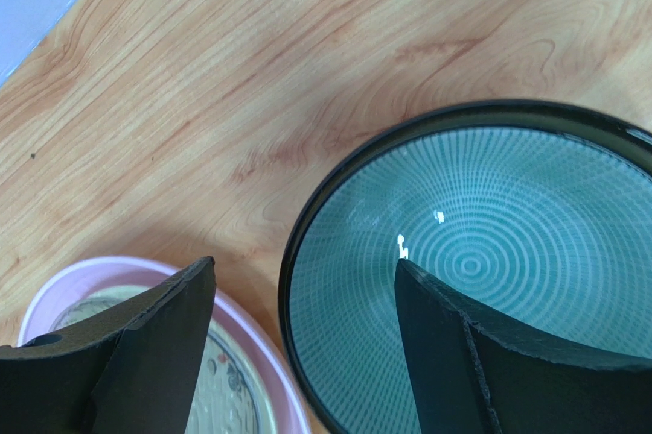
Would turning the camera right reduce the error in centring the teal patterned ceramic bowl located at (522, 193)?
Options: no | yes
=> yes
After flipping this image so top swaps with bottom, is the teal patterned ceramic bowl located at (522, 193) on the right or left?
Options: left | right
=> right
